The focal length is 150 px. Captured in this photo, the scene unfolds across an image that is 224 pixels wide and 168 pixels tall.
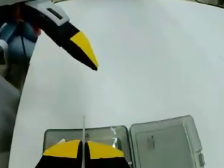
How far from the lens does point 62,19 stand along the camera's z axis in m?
0.167

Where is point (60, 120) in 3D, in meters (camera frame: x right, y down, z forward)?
(-0.089, 0.067, 0.246)

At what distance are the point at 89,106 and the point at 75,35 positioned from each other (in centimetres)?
14.2

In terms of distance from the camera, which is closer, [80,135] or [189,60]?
[80,135]

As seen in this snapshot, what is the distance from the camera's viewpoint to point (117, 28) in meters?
0.438

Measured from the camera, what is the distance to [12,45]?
76.1 cm

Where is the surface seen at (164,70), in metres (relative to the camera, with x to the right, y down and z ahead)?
(0.123, -0.028, 0.333)

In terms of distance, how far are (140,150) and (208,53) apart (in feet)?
1.206

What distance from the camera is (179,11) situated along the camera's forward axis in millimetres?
567

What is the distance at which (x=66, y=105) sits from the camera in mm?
267

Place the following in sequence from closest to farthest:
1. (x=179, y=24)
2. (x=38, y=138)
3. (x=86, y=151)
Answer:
(x=86, y=151), (x=38, y=138), (x=179, y=24)

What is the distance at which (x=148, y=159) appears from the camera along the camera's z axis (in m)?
0.189

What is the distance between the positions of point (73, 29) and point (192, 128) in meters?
0.234

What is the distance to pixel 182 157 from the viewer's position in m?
0.192

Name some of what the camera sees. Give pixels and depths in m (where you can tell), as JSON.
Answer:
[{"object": "box", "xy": [103, 136], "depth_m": 0.209}, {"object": "divider", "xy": [83, 129]}]

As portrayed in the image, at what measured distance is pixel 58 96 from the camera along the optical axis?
10.96 inches

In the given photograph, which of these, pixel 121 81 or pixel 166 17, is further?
pixel 166 17

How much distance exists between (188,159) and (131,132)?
0.108 meters
